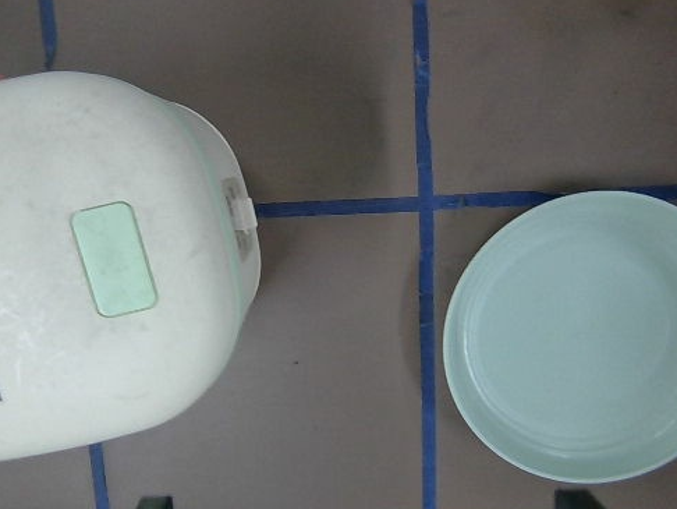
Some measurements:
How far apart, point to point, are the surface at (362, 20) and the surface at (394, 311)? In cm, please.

19.6 cm

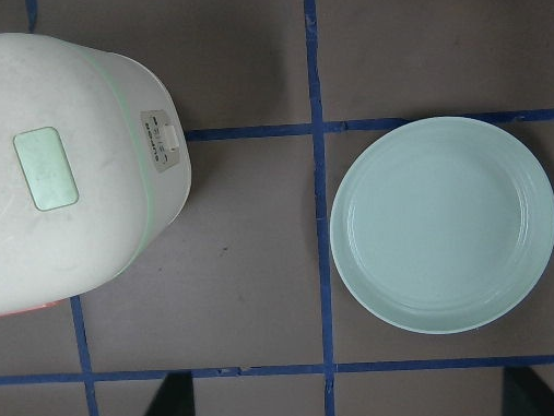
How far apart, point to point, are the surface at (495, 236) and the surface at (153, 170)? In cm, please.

31.1 cm

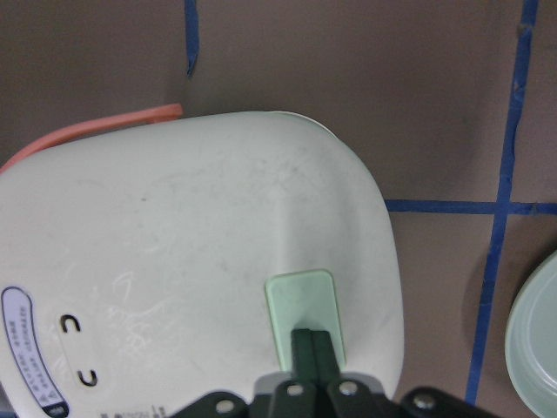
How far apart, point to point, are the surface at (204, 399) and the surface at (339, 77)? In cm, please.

25.5 cm

